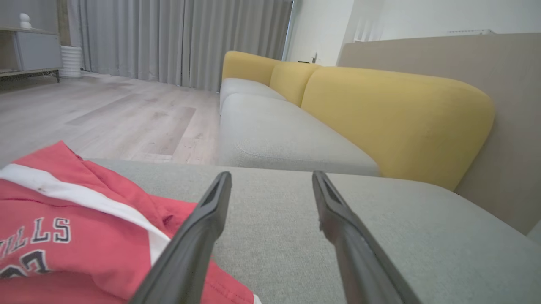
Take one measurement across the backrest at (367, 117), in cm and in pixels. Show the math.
Actual size ~ 109.1 cm
Endpoints: (301, 105), (484, 141)
Size in the image = sqrt((484 - 301)**2 + (141 - 105)**2) = 187 px
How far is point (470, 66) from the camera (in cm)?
80.8
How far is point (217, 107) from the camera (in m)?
2.434
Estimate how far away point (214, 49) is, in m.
3.167
